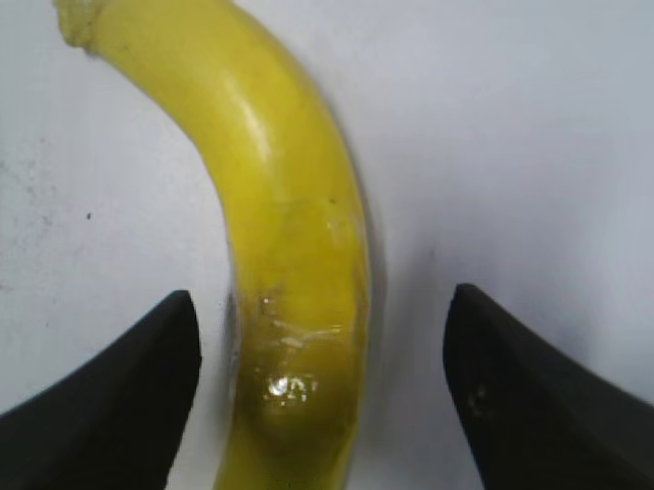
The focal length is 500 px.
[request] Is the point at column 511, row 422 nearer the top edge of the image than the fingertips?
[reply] no
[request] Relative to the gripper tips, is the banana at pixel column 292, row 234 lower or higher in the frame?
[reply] higher
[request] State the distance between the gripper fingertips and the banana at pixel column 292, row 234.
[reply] 2.7 cm
